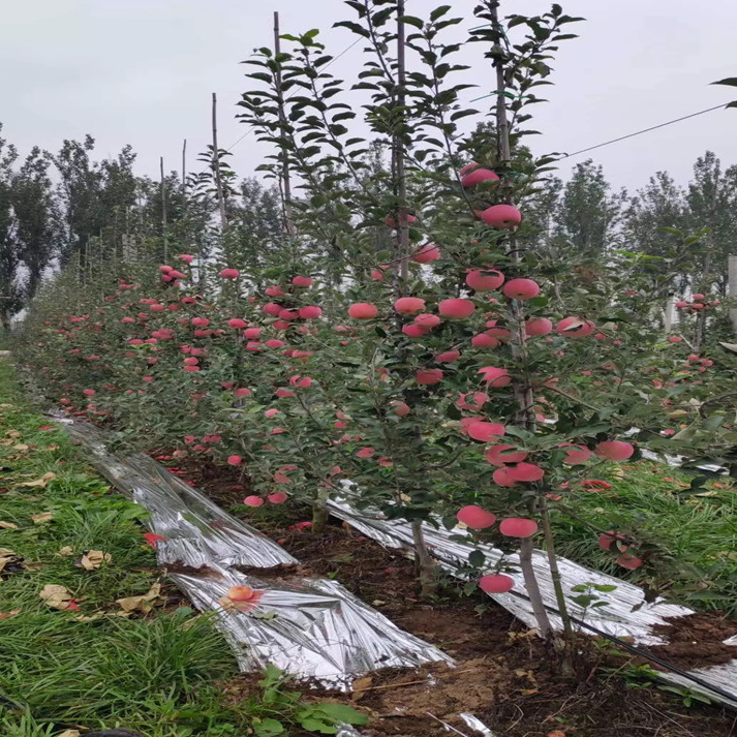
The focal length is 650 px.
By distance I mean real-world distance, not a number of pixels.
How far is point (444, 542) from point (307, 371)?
44.0 inches

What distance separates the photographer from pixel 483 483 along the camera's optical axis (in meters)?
1.92

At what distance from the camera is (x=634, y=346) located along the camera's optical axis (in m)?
2.17

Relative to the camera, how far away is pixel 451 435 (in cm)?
211

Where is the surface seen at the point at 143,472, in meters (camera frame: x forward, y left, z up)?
(4.23, 1.46, -0.68)

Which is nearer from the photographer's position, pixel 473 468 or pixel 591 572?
pixel 473 468

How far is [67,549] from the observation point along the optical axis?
278 centimetres

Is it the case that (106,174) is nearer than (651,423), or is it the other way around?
(651,423)

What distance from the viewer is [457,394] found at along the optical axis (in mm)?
2271

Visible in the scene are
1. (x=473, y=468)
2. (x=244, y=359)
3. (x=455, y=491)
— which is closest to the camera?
(x=473, y=468)

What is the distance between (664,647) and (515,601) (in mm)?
529

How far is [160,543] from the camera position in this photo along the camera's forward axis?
2.95m

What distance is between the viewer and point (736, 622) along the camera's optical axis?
2394 millimetres

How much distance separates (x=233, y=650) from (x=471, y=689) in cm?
76

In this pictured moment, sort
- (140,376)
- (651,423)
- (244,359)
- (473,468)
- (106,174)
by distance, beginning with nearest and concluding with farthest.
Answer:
(651,423) < (473,468) < (244,359) < (140,376) < (106,174)

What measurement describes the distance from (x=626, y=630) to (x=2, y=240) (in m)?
28.1

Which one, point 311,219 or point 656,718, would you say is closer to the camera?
point 656,718

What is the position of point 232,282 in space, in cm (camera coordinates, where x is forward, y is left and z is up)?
(458, 96, 61)

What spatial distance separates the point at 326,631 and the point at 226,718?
0.56 metres

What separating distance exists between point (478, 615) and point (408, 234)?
148cm

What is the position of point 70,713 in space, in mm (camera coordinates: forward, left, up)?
(1735, 790, -917)

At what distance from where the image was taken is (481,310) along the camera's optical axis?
1.91 m

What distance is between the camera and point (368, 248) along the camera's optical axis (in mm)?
2476
